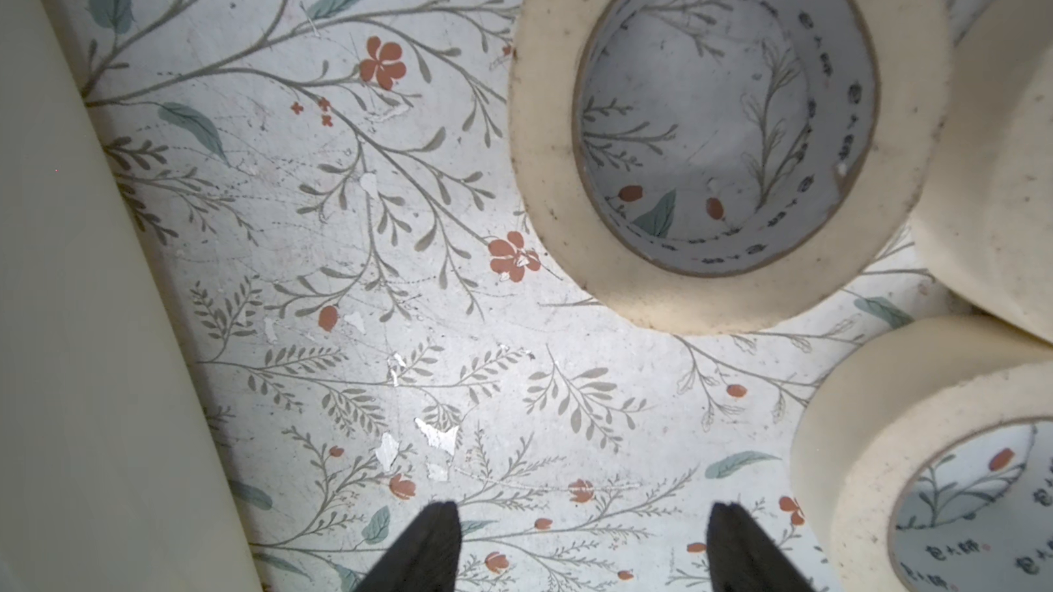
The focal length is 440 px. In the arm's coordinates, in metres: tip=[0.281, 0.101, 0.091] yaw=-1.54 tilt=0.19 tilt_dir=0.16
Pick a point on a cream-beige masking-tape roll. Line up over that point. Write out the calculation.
Cream-beige masking-tape roll: at (726, 103)
Going straight down, the gripper lands at: (596, 350)
Error right in the picture ≈ 0.044 m
Error up in the picture ≈ 0.088 m
Picture right, in the arm's axes = (cos(yaw), sin(yaw)) = (cos(-1.54), sin(-1.54)) = (0.031, -1.000)
Picture up, in the arm's axes = (-sin(yaw), cos(yaw)) = (1.000, 0.031)
Move = error right * picture right + error up * picture up = 0.044 * (0.031, -1.000) + 0.088 * (1.000, 0.031) = (0.089, -0.041) m
Goal = tip + move = (0.281, 0.101) + (0.089, -0.041) = (0.370, 0.060) m
Distance to move = sqrt(0.089^2 + (-0.041)^2) = 0.098 m
Already lined up (within 0.02 m)? 0.098 >= 0.02, so no
